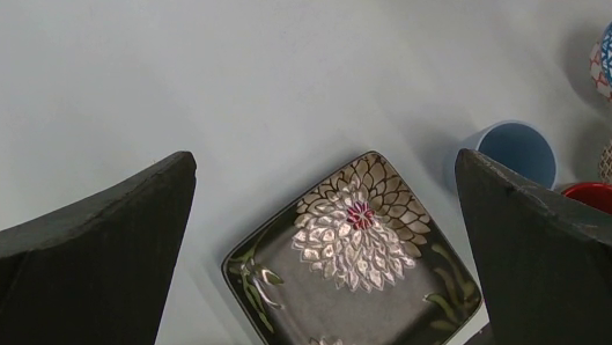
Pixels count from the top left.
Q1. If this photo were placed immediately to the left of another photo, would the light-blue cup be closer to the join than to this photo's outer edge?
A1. yes

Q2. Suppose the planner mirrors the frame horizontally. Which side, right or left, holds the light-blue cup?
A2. left

